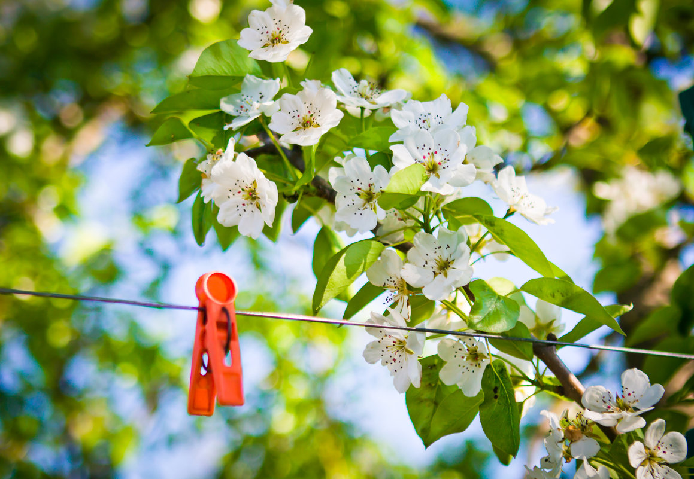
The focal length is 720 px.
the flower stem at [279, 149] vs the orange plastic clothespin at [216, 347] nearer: orange plastic clothespin
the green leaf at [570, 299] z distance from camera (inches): 12.8
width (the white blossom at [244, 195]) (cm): 2.8
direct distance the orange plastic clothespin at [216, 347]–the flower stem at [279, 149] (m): 0.117
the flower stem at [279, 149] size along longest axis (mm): 37
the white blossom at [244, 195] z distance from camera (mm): 348
